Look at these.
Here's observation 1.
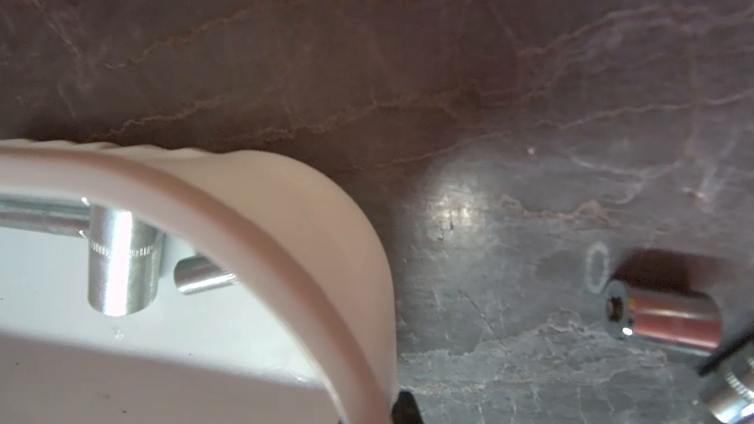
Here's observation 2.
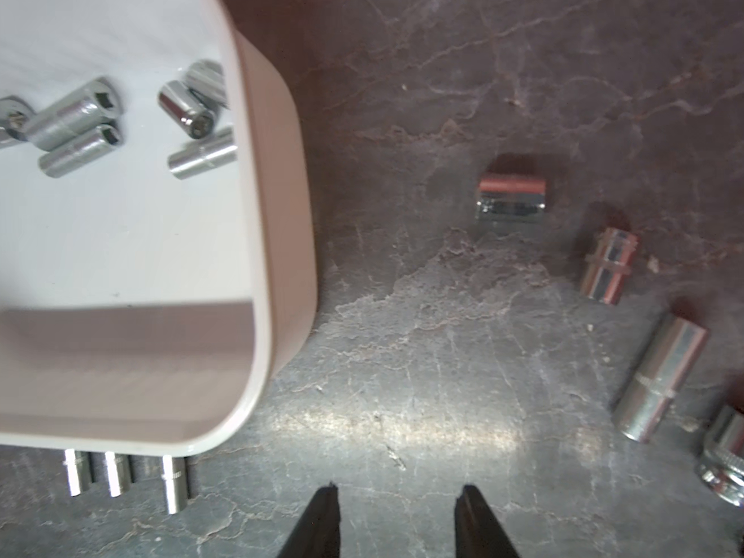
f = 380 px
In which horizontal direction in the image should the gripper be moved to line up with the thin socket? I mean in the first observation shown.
Right.
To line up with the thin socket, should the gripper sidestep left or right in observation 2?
Left.
